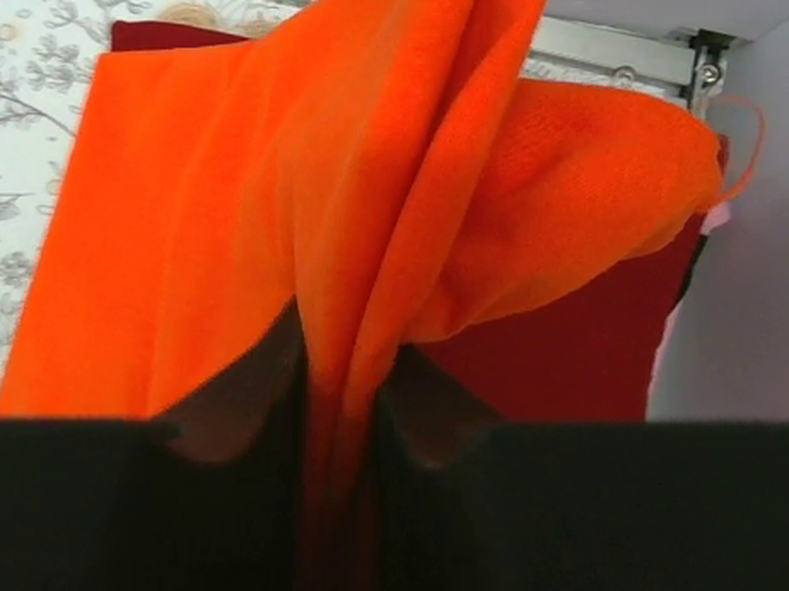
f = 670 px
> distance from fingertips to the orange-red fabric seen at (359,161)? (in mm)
58 mm
